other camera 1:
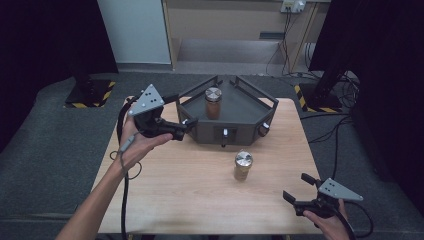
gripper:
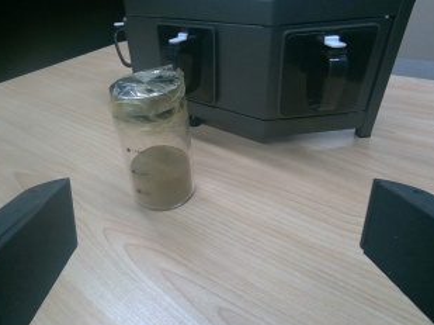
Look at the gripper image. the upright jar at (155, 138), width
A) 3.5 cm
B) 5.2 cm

B

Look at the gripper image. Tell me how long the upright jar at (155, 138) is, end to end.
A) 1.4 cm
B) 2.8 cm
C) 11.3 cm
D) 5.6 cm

C

